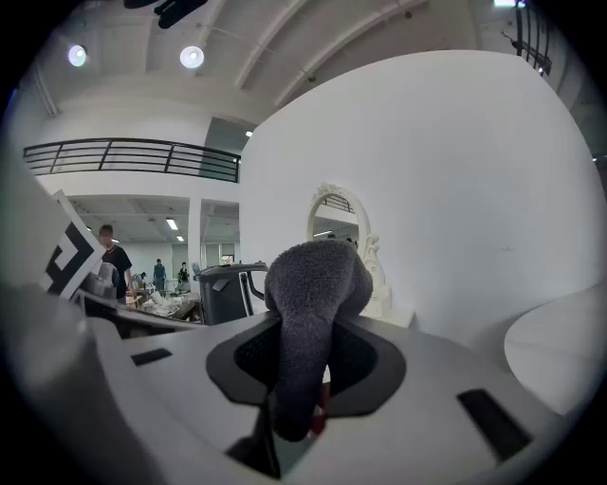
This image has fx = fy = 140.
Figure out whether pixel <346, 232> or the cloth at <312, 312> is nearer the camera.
the cloth at <312, 312>
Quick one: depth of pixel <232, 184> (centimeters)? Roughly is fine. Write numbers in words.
two hundred seventy centimetres
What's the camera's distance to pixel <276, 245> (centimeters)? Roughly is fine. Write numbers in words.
one hundred fifty-seven centimetres
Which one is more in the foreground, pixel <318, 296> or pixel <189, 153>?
pixel <318, 296>
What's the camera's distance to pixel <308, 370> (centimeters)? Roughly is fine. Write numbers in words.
seven centimetres
